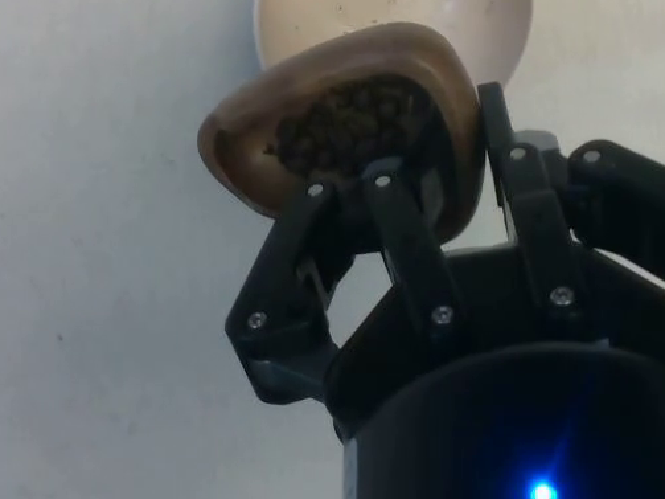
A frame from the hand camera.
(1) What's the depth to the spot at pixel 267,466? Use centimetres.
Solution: 56.0 cm
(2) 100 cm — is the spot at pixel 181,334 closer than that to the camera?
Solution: Yes
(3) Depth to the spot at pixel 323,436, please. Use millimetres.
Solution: 547 mm
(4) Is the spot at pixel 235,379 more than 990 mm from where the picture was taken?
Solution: No
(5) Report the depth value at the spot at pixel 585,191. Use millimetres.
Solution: 178 mm
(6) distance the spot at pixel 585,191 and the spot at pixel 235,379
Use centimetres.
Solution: 36.7 cm
